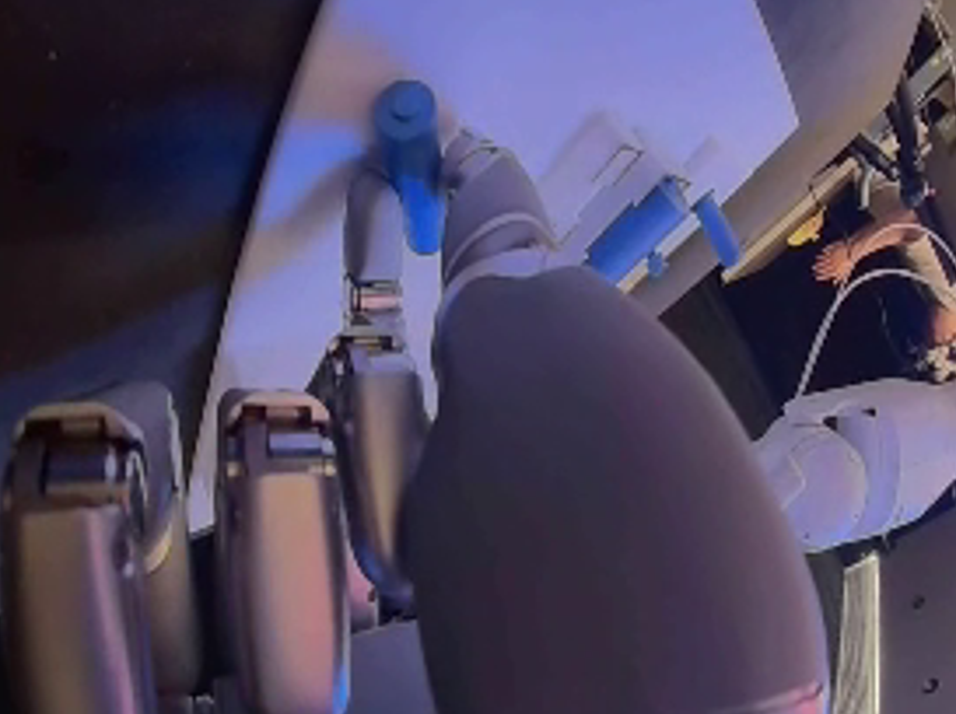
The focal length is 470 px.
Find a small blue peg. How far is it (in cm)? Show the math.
Position in the image: (407, 159)
Opposite edges: (376, 168), (442, 168)
Apparent size = 442 − 376 = 66 px
Actual size ≈ 1.7 cm
Distance = focal length × actual size / apparent size = 470 × 1.7 / 66 = 12.1 cm
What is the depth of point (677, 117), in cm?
18.8
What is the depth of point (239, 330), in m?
0.146
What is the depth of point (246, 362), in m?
0.163
